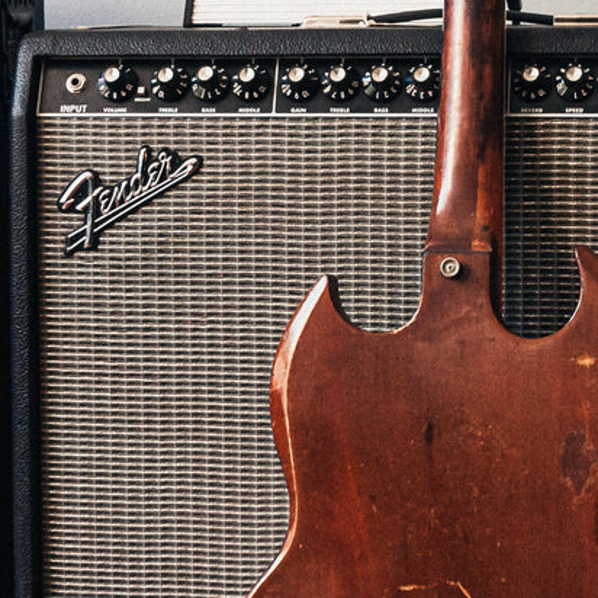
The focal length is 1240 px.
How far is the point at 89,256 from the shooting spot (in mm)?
1187

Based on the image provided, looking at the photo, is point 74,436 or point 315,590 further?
point 74,436

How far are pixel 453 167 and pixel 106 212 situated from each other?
0.34 metres

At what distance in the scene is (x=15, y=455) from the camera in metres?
1.23

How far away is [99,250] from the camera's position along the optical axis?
118 cm

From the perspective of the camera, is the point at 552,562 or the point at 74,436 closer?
the point at 552,562

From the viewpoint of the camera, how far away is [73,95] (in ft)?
3.85

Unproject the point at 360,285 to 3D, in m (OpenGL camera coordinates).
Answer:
(0.06, 0.01, -1.14)

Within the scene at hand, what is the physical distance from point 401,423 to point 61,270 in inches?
15.0

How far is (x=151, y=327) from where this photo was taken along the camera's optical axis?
118 centimetres

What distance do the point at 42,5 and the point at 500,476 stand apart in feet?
2.61

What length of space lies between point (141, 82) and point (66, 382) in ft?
0.96

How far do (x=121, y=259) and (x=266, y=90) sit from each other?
0.69 ft

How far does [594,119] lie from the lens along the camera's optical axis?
108cm

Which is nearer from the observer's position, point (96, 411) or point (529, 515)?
point (529, 515)

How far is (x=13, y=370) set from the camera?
1.22m

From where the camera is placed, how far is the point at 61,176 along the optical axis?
46.5 inches

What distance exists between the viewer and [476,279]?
1018 mm

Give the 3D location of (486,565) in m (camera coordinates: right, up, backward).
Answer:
(0.15, -0.21, -1.00)

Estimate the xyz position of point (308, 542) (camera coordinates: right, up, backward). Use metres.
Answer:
(0.01, -0.20, -1.03)

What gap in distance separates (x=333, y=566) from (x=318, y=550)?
17 mm
